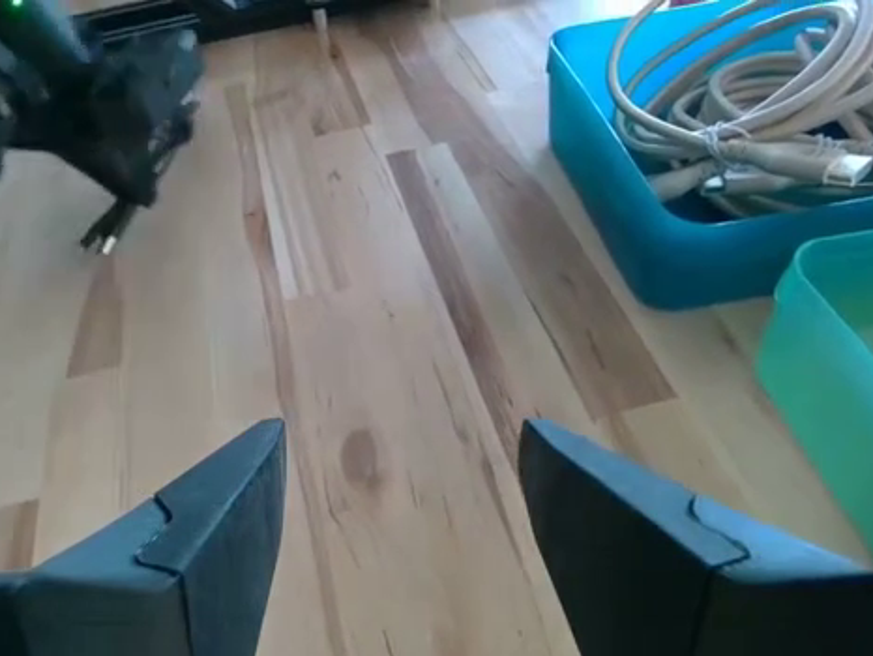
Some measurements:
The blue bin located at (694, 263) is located 233 millimeters from the end effector's fingertips.
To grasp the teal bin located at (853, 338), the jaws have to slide right.
